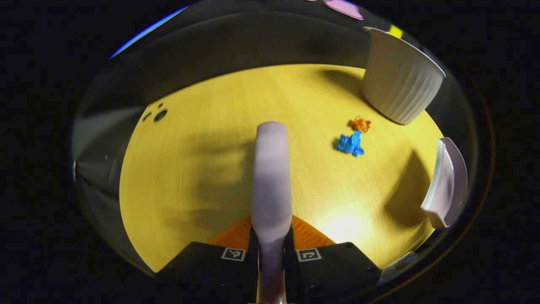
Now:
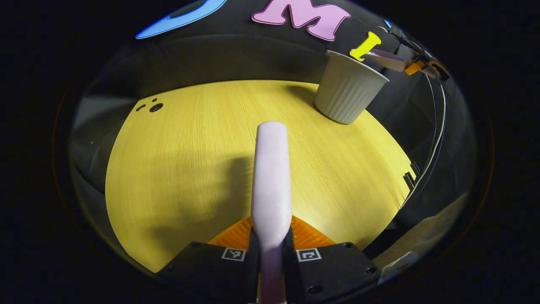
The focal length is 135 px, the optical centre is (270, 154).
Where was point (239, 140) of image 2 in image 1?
hidden
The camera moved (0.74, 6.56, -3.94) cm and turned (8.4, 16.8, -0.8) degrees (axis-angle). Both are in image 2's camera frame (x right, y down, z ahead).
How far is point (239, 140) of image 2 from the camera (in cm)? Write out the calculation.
Match in image 1: hidden, so can't triangulate
Depth by eye ≈ 26.0 cm
